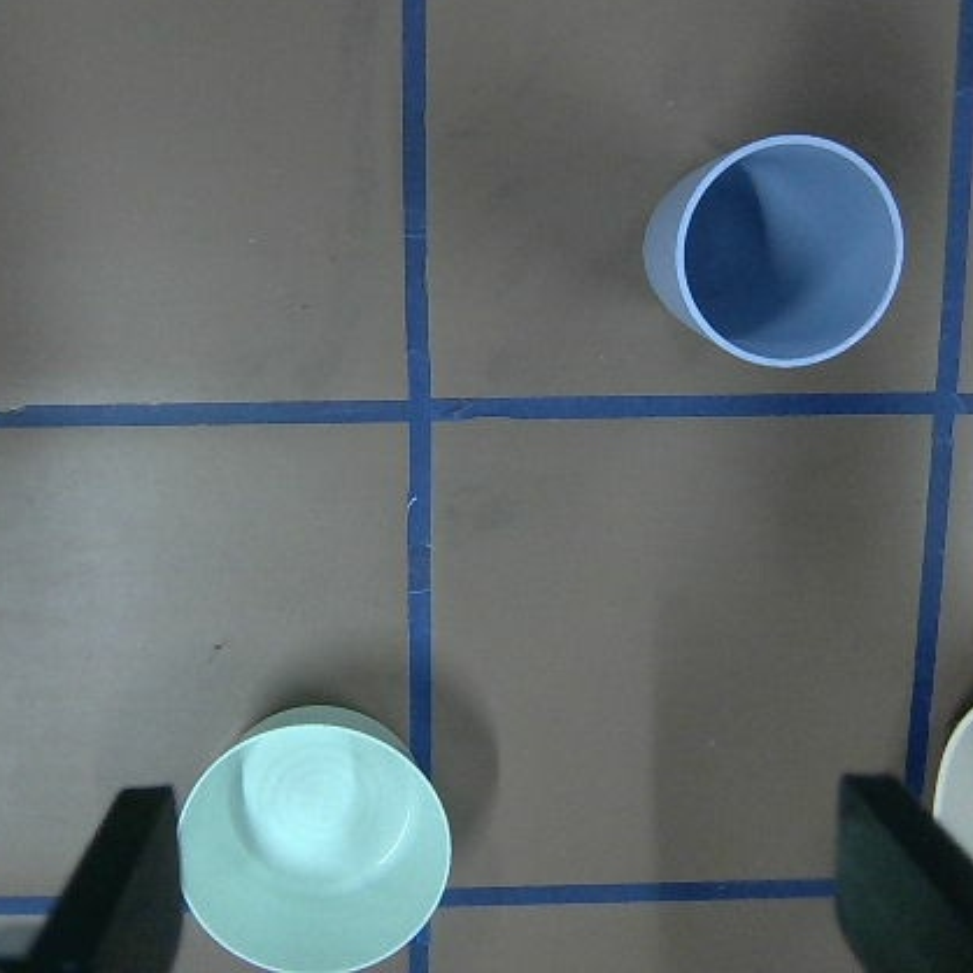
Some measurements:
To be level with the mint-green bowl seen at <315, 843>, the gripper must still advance 335 mm.
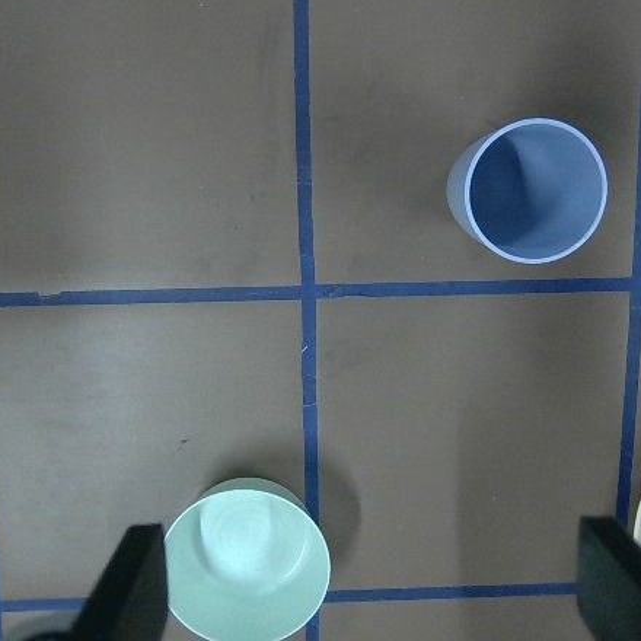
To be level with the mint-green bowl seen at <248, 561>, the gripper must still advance 335 mm.
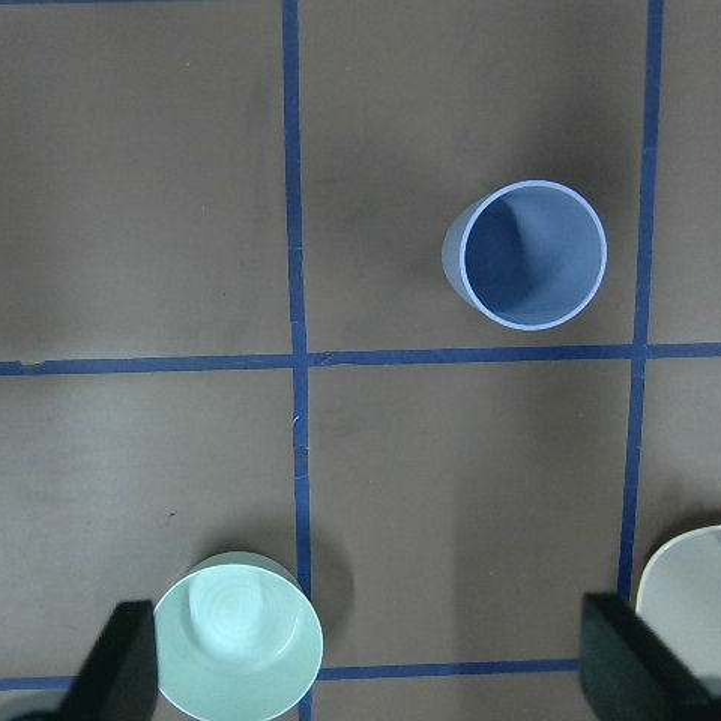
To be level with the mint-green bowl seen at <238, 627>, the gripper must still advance 335 mm.
